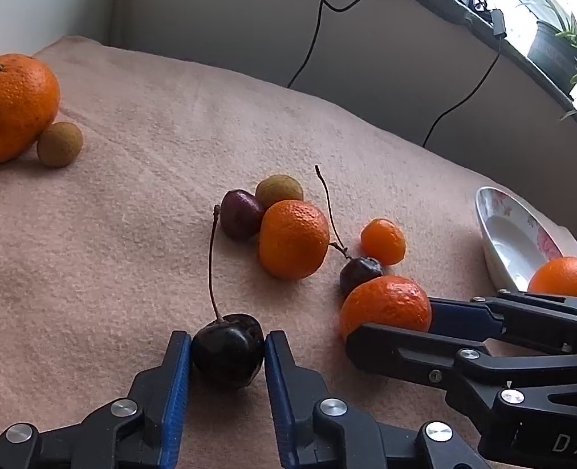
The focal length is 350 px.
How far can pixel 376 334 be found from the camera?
125 millimetres

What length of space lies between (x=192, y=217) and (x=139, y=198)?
0.094 feet

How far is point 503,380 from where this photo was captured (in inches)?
3.42

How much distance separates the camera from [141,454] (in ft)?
0.199

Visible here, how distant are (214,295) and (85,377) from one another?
0.064m

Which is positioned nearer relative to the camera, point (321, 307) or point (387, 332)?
point (387, 332)

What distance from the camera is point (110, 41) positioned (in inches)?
15.74

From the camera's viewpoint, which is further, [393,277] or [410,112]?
[410,112]

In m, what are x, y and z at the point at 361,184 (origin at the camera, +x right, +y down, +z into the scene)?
(0.055, -0.037, 0.258)

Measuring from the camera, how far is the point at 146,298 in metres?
0.130

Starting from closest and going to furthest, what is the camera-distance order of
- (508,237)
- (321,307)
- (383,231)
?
1. (321,307)
2. (383,231)
3. (508,237)

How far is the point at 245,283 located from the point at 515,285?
0.588ft

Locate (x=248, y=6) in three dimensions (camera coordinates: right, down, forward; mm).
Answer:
(-38, -295, 383)

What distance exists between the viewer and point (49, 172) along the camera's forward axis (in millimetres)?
154

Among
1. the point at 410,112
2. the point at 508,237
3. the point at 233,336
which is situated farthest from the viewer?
the point at 410,112

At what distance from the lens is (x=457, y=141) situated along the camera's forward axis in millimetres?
530

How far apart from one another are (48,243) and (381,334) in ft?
0.466

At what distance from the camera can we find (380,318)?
0.132 metres

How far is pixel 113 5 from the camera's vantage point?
0.363 metres

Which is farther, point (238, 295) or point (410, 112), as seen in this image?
point (410, 112)

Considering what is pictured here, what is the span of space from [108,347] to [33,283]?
0.042 meters

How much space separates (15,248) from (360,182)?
8.88 inches

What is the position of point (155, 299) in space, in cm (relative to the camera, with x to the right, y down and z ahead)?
(-5.3, 2.6, 13.2)
